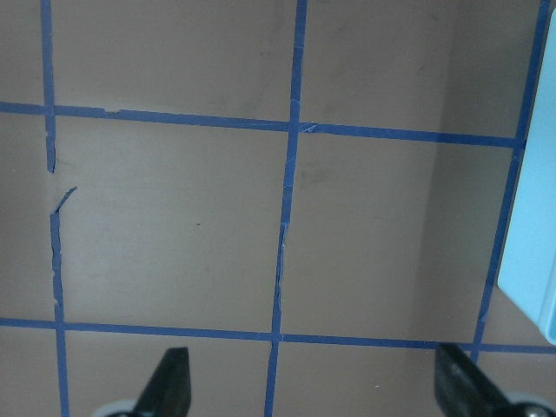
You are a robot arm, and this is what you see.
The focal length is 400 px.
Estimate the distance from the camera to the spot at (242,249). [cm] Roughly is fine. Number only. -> 44
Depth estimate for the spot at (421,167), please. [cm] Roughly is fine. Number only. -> 43
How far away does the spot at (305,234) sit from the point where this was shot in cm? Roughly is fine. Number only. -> 44
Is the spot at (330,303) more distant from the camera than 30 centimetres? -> Yes.
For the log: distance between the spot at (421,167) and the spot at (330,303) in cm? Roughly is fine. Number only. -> 18
